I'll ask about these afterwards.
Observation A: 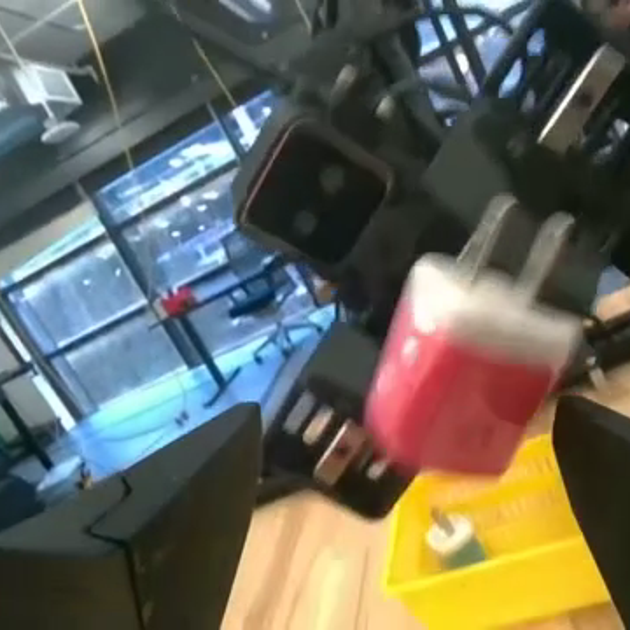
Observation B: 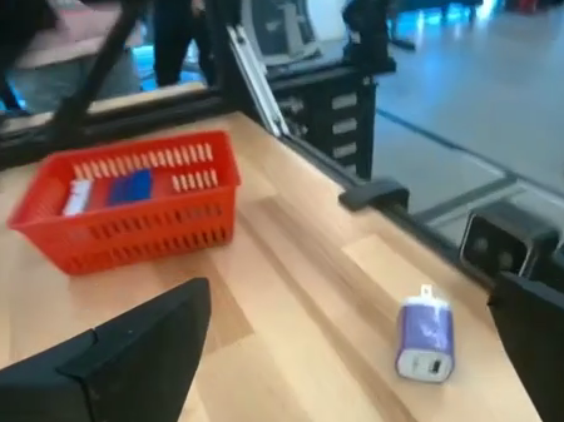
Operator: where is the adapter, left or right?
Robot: right
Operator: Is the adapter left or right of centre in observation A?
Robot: right
